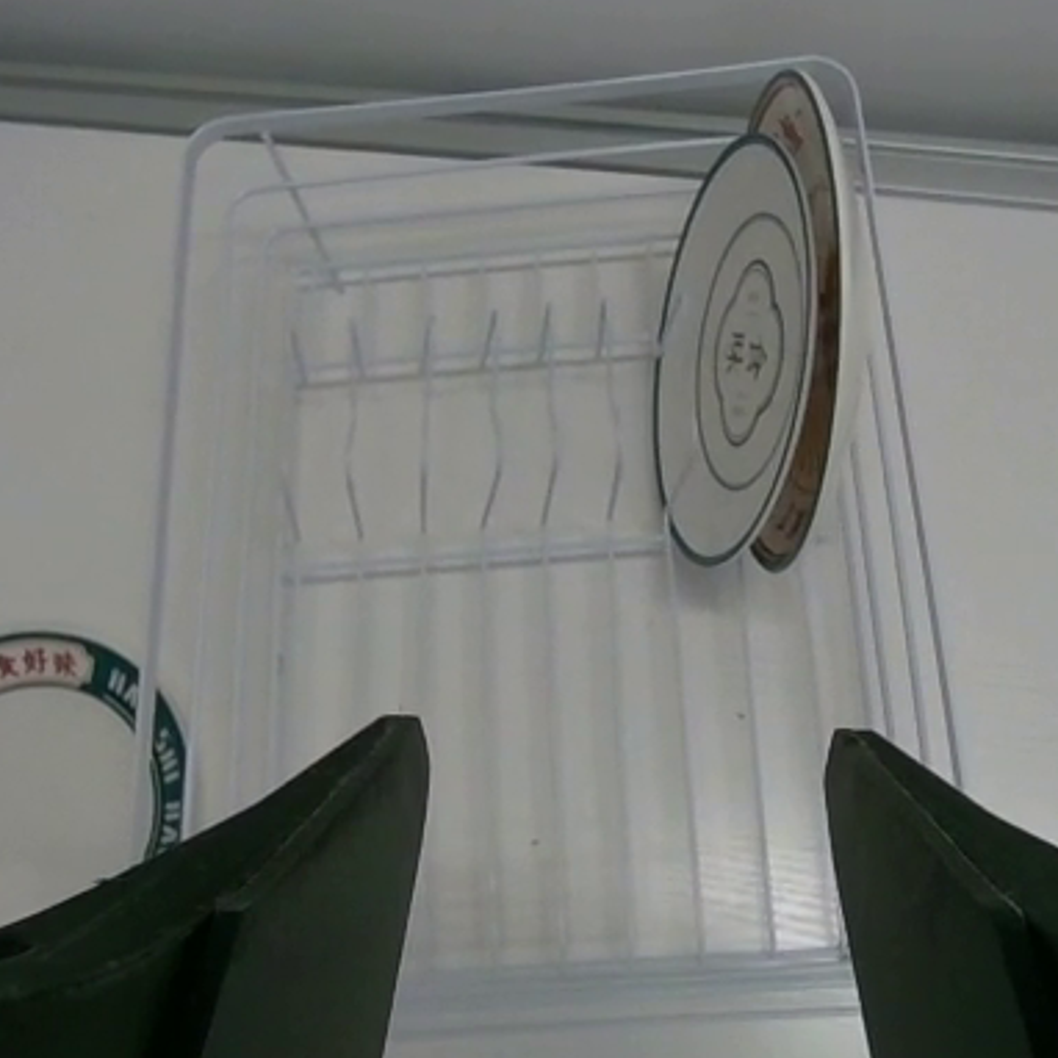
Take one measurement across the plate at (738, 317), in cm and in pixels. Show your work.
Real size ≈ 18.0 cm
Opposite edges: (714, 564), (757, 134)
Apparent size = √((757 - 714)² + (564 - 134)²) = 432 px
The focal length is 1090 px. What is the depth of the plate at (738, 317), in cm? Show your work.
Distance = focal length · real size / apparent size = 1090 · 18.0 / 432 = 45.4 cm
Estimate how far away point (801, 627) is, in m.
0.53
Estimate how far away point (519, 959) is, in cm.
48.6
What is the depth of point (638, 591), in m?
0.54
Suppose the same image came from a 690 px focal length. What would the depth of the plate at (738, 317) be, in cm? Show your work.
Distance = focal length · real size / apparent size = 690 · 18.0 / 432 = 28.8 cm
